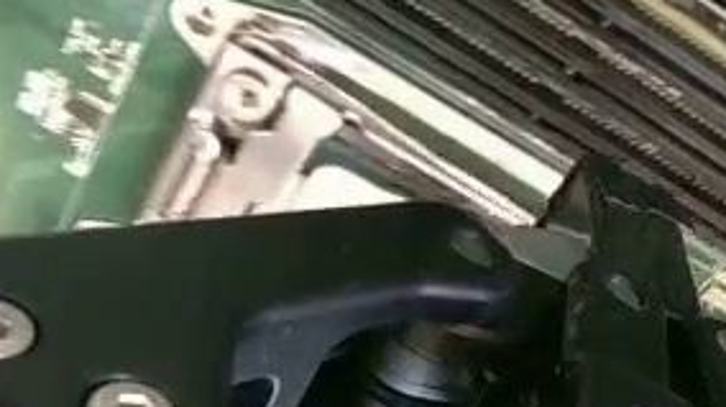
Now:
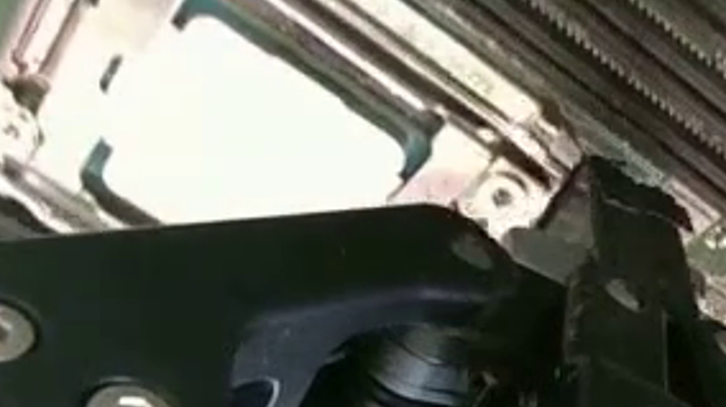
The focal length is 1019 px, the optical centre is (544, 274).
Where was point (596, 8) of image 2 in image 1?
[665, 128]
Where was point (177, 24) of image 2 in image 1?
[304, 172]
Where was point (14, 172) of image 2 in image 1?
hidden
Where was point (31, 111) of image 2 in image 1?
hidden
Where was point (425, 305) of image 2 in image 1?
on the gripper
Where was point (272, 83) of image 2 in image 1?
hidden
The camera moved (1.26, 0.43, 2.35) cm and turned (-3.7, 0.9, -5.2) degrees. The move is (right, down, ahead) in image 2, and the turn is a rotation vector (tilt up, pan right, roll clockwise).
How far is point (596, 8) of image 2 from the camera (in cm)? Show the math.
In image 1: (665, 128)
Lens distortion: small
Without the rotation = (665, 128) rotated by (3.7, -0.9, 5.2) degrees = (666, 72)
Disparity in x = 666 - 596 = 70 px
Pixels from centre = 666 - 544 = 122 px
Depth = (focal length * move right - pixels from centre * move ahead) / disparity = (1019 * 1.26 - 122 * 2.35) / 70 = (1283.94 - 286.7) / 70 = 997.24 / 70 = 14.2 cm
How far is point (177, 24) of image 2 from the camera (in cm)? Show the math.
In image 1: (304, 172)
Lens distortion: small
Without the rotation = (304, 172) rotated by (3.7, -0.9, 5.2) degrees = (298, 82)
Disparity in x = 298 - 177 = 121 px
Pixels from centre = 298 - 544 = -246 px
Depth = (focal length * move right - pixels from centre * move ahead) / disparity = (1019 * 1.26 - (-246) * 2.35) / 121 = (1283.94 - (-578.1)) / 121 = 1862.04 / 121 = 15.4 cm
